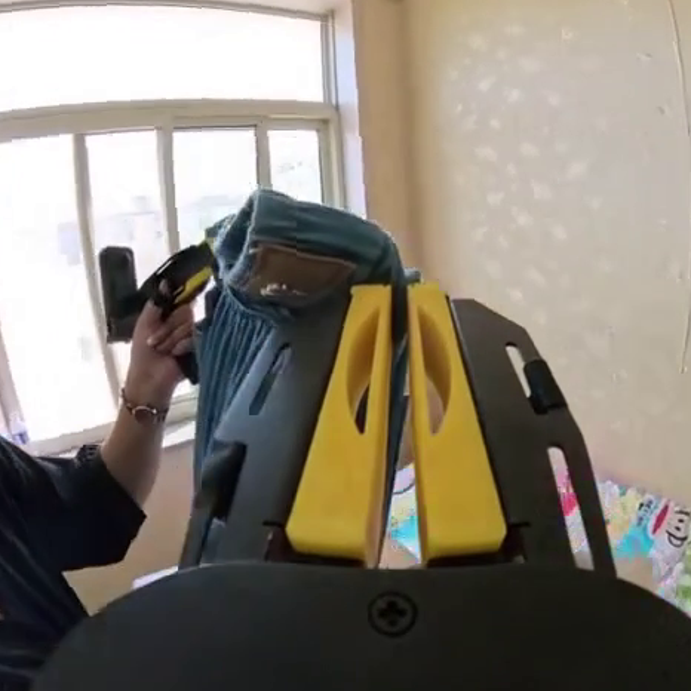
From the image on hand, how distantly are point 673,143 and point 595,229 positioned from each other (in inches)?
17.51

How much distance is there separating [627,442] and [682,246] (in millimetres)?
809

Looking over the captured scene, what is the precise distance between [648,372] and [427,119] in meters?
1.626

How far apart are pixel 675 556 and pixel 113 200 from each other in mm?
2648

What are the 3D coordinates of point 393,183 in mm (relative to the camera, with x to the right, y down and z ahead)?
(249, -864, 2098)

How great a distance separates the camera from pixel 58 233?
1.571m

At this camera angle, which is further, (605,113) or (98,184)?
(98,184)

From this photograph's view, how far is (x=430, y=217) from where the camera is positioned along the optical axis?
6.910 ft

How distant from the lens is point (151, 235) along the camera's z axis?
1.780 meters

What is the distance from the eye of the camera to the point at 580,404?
158.2 cm

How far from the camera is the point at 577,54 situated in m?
1.165

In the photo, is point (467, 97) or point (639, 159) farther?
point (467, 97)

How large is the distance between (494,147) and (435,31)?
2.526 feet

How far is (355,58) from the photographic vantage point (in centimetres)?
184.2

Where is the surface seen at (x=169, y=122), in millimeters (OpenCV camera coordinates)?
(-864, -1020, 1703)

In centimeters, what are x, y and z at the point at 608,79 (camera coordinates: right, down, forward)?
(94.7, -94.8, 110.3)

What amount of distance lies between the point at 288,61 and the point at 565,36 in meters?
1.461

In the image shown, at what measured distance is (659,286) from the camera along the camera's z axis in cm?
118.4

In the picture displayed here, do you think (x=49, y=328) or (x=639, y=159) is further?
(x=49, y=328)

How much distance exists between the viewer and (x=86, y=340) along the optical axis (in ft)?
5.609

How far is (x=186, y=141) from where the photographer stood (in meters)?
1.780
